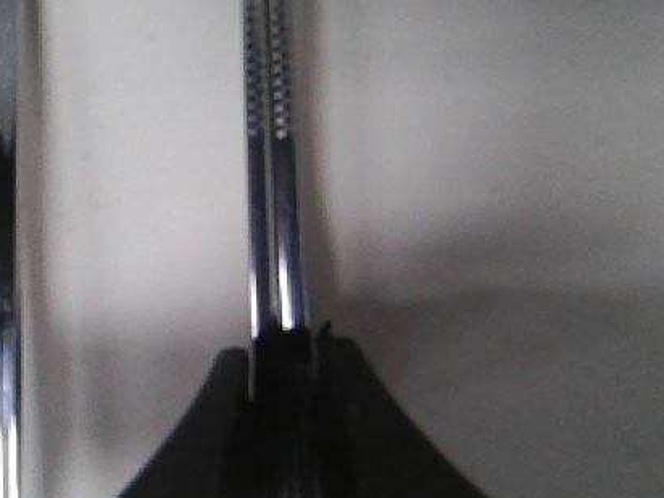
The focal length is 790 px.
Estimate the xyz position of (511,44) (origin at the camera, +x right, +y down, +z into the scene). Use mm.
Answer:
(28, -32, 126)

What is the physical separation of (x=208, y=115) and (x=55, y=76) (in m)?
0.03

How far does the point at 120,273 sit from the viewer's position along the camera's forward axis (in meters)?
0.14

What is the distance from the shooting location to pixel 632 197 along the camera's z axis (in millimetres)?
126

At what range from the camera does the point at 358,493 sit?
3.11 inches

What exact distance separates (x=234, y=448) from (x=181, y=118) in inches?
2.57

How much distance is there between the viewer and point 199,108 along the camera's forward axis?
0.13m

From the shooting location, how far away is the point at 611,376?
0.13m

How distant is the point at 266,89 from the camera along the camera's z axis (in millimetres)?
126

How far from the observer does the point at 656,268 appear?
0.13 meters

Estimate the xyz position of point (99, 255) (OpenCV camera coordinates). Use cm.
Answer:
(-4.0, 0.1, 13.6)

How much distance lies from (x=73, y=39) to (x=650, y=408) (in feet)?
0.36

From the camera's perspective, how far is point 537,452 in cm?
13.1

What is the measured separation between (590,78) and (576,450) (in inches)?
2.28

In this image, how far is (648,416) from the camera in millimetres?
129

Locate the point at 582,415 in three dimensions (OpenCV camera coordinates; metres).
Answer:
(0.039, 0.025, 0.130)

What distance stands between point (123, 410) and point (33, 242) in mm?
33
